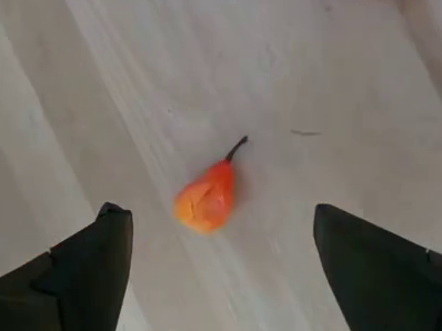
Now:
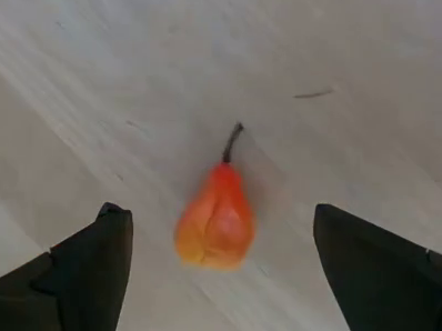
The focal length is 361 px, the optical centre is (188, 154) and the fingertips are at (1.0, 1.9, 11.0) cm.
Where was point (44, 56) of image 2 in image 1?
[121, 41]
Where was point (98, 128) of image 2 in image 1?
[145, 108]
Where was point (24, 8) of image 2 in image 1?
[117, 0]
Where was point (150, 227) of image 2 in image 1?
[161, 187]
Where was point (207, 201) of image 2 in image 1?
[205, 184]
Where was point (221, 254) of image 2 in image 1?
[203, 222]
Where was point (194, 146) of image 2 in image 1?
[210, 142]
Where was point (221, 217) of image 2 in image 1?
[210, 198]
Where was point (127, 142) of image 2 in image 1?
[162, 124]
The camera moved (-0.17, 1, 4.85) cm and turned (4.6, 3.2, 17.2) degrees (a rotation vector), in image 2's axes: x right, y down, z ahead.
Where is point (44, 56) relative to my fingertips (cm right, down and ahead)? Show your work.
Match in image 1: (121, 41)
Lens distortion: small
Without the rotation = (121, 41) rotated by (-4.6, -3.2, -17.2) degrees = (76, 98)
Disparity in y = 98 - 56 = 42 px
Pixels from centre = 98 - 154 = -56 px
Depth = (focal length × move down - pixels from centre × move ahead) / disparity = (361 × 1 - (-56) × 4.85) / 42 = (361 - (-271.6)) / 42 = 632.6 / 42 = 15.1 cm
Right of the camera = (x - centre x) × depth / focal length = (44 - 188) × 15.1 / 361 = -6.0 cm
Down from the camera = (y - centre y) × depth / focal length = (56 - 154) × 15.1 / 361 = -4.1 cm
From the fingertips = (right, down, depth) - fingertips = (-6.0, -4.1, 15.1) - (1.0, 1.9, 11.0) = (-7.0, -6.0, 4.1) cm
Between the fingers? no
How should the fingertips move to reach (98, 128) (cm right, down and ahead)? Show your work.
Match in image 1: (145, 108)
Lens distortion: small
Without the rotation = (145, 108) rotated by (-4.6, -3.2, -17.2) degrees = (118, 154)
Disparity in y = 154 - 128 = 26 px
Pixels from centre = 154 - 154 = 0 px
Depth = (focal length × move down - pixels from centre × move ahead) / disparity = (361 × 1 - 0 × 4.85) / 26 = (361 - 0) / 26 = 361 / 26 = 13.9 cm
Right of the camera = (x - centre x) × depth / focal length = (98 - 188) × 13.9 / 361 = -3.5 cm
Down from the camera = (y - centre y) × depth / focal length = (128 - 154) × 13.9 / 361 = -1.0 cm
From the fingertips = (right, down, depth) - fingertips = (-3.5, -1.0, 13.9) - (1.0, 1.9, 11.0) = (-4.5, -2.9, 2.9) cm
Between the fingers? no
